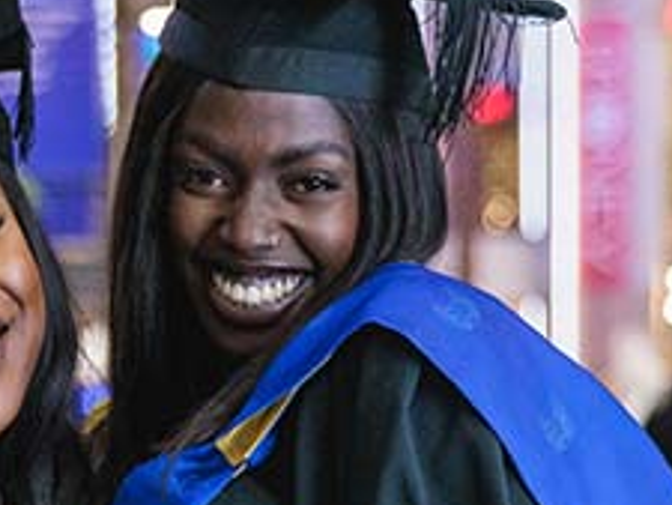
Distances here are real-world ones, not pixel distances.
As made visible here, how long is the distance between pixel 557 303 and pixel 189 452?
18.0 meters

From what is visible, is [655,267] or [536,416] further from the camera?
[655,267]

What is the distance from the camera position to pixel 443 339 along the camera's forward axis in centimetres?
309

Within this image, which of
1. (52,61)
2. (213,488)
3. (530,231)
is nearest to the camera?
(213,488)

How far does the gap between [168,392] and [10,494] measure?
397mm

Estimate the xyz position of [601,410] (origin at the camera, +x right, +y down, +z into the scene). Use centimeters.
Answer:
(25, 15, 324)

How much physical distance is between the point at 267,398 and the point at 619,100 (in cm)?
2171

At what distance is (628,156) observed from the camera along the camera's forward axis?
24978mm

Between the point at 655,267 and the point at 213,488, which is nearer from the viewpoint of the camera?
the point at 213,488

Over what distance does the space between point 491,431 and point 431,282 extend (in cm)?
17

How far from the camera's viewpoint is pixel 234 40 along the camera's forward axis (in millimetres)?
3324

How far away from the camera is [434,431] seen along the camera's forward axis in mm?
3094

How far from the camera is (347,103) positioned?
10.8ft

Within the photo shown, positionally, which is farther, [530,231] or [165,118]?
[530,231]

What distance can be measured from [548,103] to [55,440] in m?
19.4

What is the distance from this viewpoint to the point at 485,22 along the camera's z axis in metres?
3.43

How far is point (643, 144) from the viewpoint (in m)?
25.4

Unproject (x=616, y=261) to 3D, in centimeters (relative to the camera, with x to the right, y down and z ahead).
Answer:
(209, 7, 2562)

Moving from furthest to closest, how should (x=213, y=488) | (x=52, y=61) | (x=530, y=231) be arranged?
(x=530, y=231) → (x=52, y=61) → (x=213, y=488)

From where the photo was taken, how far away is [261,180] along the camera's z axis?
3251mm

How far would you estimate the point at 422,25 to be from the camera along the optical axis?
138 inches

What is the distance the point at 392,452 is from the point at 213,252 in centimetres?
35

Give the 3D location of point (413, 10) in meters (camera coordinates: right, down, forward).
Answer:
(0.08, -0.24, 3.45)
